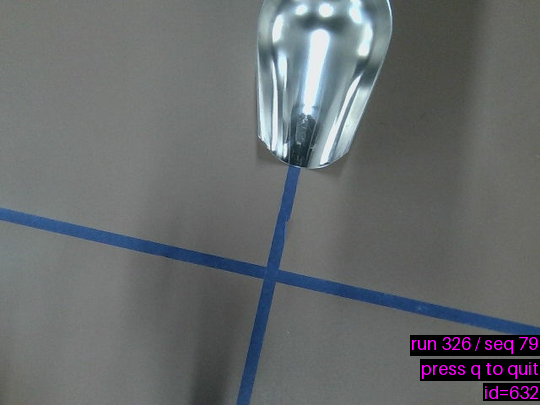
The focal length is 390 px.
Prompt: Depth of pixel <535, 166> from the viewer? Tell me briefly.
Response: About 30.9 centimetres from the camera.

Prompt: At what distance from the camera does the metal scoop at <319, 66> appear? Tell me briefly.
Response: Estimated at 29.3 centimetres.

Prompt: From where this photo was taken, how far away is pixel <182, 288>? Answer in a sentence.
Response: Its depth is about 31.5 centimetres.

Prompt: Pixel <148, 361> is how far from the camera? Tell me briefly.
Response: Around 31.2 centimetres.

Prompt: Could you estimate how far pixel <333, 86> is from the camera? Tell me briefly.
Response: Maybe 29.5 centimetres.

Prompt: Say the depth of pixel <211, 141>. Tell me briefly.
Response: Depth: 32.4 centimetres.

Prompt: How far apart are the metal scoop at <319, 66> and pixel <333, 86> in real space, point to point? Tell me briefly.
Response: approx 1.8 centimetres

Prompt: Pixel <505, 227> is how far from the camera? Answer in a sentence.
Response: It's 30.6 centimetres away.

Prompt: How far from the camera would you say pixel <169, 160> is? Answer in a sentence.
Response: It's about 32.4 centimetres away.

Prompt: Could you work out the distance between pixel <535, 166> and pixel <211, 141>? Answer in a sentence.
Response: My estimate is 26.1 centimetres.

